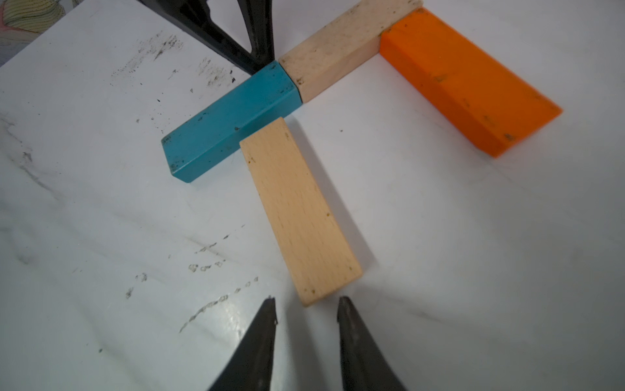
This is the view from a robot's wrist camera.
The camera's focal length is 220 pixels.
Could you tell me how far to the left or right the cross bar @ (297, 210) is from the fingers, in cm?
Answer:
0.5 centimeters left
How far forward must the end effector still travel before its fingertips draw level with the cross bar @ (297, 210), in cm?
Answer:
Approximately 2.7 centimeters
how far should the hand go to the side and up or down to be in front of the teal bar @ (229, 125)
Give it in cm.
Answer:
4.6 centimeters left; 6.0 centimeters up
From the tips of the fingers, how far forward along the approach axis is the teal bar @ (229, 125), in cm?
Answer:
Approximately 6.8 centimeters
How much should the hand move up or down, in its own frame, to line up with the cross bar @ (297, 210), in cm?
Answer:
3.2 centimeters up
